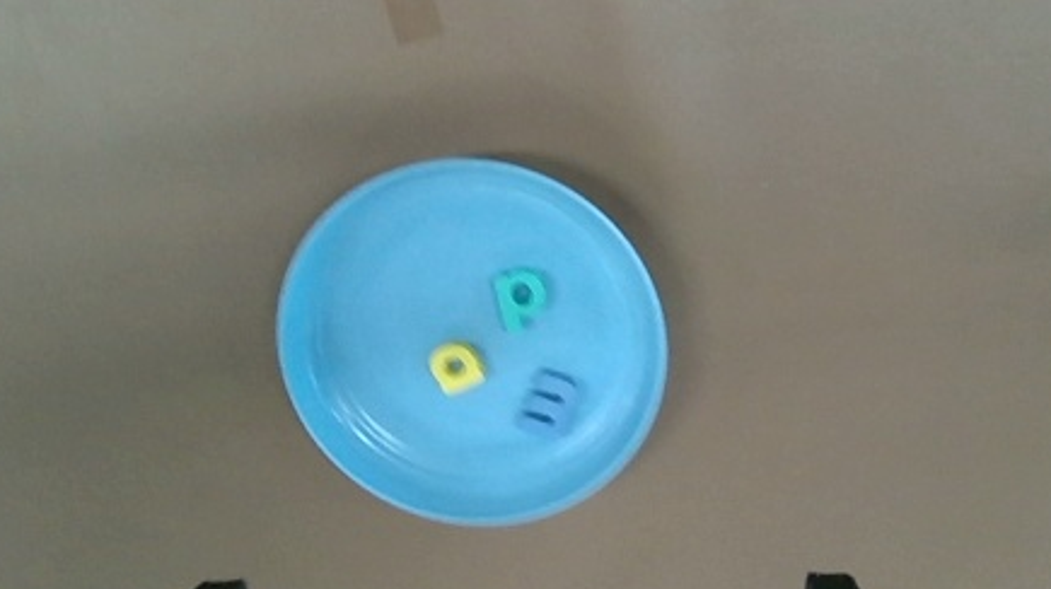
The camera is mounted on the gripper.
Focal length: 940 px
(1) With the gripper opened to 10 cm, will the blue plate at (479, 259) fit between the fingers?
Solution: No
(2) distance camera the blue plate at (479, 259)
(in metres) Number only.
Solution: 0.482
